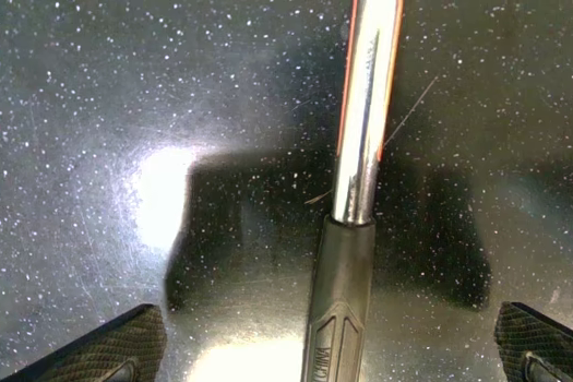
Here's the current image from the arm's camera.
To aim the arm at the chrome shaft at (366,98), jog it 8 millimetres right and 55 millimetres up.
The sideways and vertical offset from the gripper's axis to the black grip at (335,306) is 1 millimetre right and 5 millimetres up.
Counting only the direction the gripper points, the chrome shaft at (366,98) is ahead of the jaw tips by 14 millimetres.
